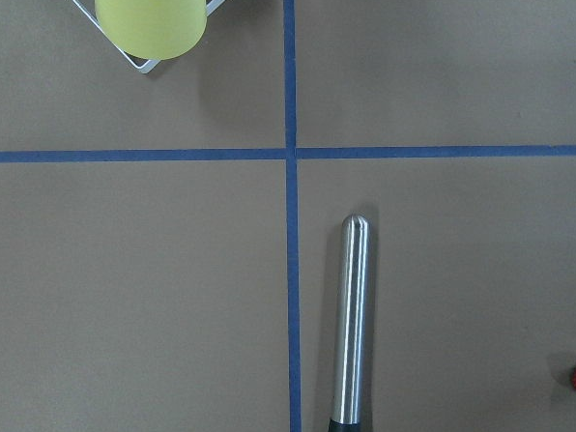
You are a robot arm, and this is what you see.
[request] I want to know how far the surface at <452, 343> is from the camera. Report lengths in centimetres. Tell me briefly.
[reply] Approximately 39.7 centimeters.
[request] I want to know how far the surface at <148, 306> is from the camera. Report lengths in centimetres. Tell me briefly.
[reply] Approximately 39.2 centimeters.
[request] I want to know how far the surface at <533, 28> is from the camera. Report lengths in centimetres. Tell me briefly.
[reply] Approximately 40.1 centimeters.
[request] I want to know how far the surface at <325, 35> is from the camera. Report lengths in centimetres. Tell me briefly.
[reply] Approximately 39.7 centimeters.
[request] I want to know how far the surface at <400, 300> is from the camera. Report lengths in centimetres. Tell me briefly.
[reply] Approximately 39.7 centimeters.
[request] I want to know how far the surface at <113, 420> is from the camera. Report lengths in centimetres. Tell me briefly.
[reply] Approximately 39.1 centimeters.
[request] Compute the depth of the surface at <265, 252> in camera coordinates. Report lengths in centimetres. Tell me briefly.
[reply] Its depth is about 39.4 centimeters.
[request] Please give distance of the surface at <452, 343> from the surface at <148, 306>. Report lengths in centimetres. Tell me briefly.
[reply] Estimated: 26.9 centimeters.
